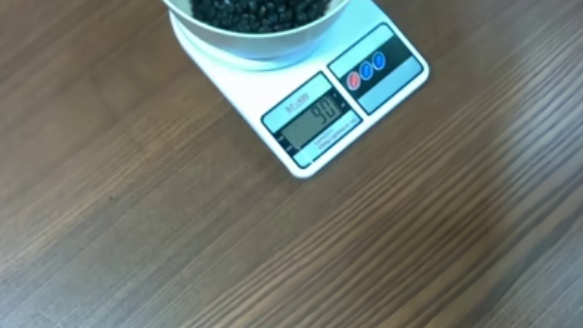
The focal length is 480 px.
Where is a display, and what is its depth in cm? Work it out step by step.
Pixel: (322, 112)
Opposite edges: (288, 141), (336, 102)
Size in the image = √((336 − 288)² + (141 − 102)²) = 62 px
Actual size ≈ 5.2 cm
Depth = focal length × actual size / size in the image = 480 × 5.2 / 62 = 40.3 cm
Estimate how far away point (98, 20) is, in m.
0.424
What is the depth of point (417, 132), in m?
0.416
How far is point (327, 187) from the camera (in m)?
0.403
